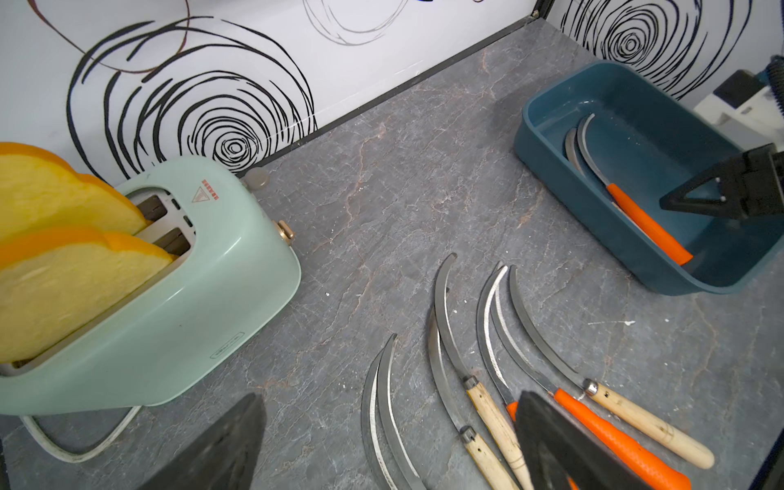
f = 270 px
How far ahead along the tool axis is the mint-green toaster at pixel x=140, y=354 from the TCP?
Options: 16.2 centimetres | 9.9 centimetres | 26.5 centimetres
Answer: 9.9 centimetres
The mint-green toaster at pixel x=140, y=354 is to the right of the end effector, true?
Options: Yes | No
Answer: No
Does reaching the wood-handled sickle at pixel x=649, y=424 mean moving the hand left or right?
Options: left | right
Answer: right
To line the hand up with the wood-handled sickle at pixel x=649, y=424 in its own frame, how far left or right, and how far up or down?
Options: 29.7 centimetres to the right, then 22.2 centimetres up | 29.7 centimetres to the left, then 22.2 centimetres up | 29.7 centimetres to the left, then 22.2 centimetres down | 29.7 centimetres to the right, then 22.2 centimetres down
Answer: 29.7 centimetres to the right, then 22.2 centimetres down
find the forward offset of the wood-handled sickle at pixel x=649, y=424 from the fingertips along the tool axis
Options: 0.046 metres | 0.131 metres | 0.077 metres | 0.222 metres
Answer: 0.131 metres
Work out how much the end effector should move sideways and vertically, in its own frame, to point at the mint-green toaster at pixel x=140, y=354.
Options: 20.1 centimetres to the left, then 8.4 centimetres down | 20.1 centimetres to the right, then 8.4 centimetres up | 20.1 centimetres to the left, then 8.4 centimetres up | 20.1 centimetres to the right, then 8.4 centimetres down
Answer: 20.1 centimetres to the left, then 8.4 centimetres down
